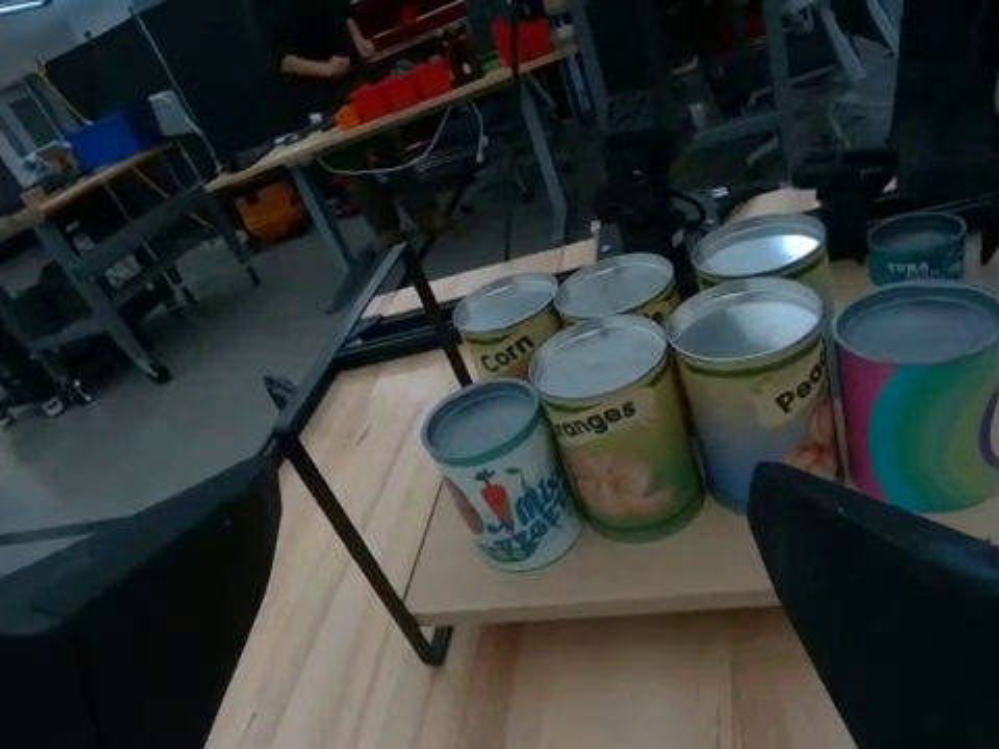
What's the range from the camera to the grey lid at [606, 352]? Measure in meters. 0.326 meters
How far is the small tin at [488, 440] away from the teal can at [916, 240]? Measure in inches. 15.3 inches
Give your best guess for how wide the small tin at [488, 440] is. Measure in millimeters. 59 millimeters
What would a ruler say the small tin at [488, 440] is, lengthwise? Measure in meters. 0.102 meters
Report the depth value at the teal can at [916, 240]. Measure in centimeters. 50.0 centimeters
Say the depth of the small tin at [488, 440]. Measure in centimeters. 33.7 centimeters
